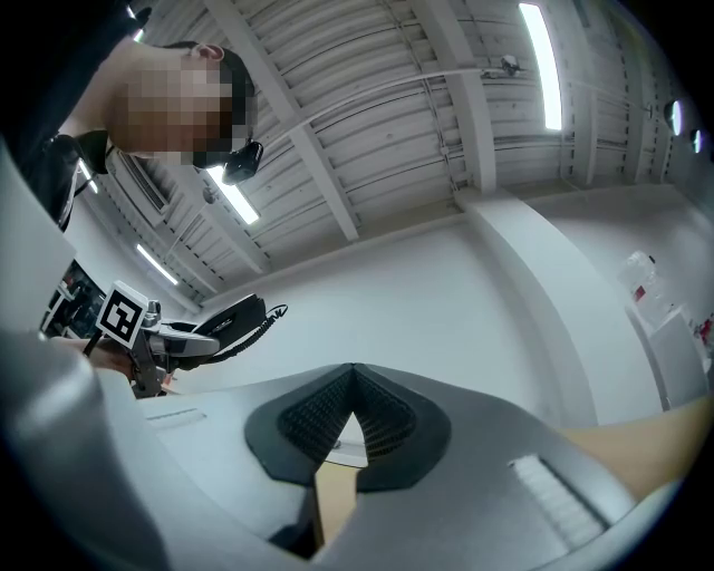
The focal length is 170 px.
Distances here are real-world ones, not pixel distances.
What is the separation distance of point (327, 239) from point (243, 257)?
1.41 metres

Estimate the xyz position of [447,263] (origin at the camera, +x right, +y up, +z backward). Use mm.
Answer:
(794, 175, -1384)

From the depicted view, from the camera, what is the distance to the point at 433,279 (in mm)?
1356

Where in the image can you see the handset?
(229, 316)

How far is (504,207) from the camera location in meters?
1.14

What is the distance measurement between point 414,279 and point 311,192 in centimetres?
160.5

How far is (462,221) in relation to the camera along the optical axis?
1.63 m

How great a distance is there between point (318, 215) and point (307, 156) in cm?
84.1

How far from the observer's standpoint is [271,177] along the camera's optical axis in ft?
5.79

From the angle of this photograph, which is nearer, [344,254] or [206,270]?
[344,254]

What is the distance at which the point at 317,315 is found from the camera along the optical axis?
1.69 m

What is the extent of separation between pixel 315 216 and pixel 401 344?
1.90 metres

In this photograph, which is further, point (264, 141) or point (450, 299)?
point (264, 141)

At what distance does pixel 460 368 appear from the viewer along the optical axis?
847mm

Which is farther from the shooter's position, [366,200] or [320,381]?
[366,200]

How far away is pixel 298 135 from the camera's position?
121.7cm

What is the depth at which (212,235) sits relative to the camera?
2400 millimetres

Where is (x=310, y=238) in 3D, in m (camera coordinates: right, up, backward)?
(-0.707, 0.678, -2.415)
